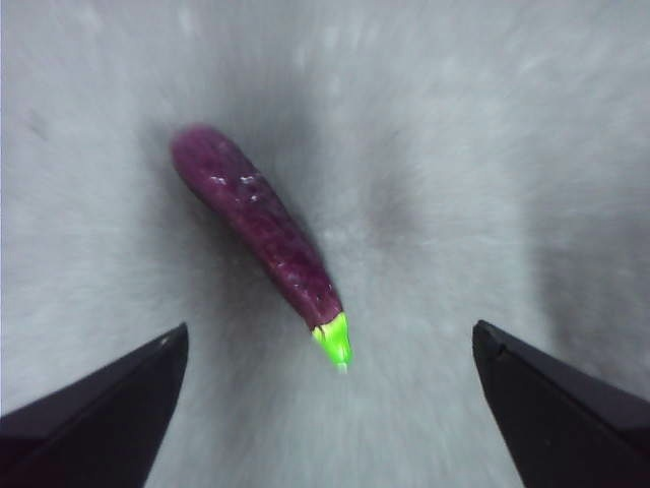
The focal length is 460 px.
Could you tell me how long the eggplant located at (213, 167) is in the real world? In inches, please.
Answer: 6.5 in end to end.
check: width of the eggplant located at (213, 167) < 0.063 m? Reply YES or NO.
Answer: YES.
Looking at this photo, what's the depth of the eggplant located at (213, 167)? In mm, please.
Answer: It's 283 mm away.
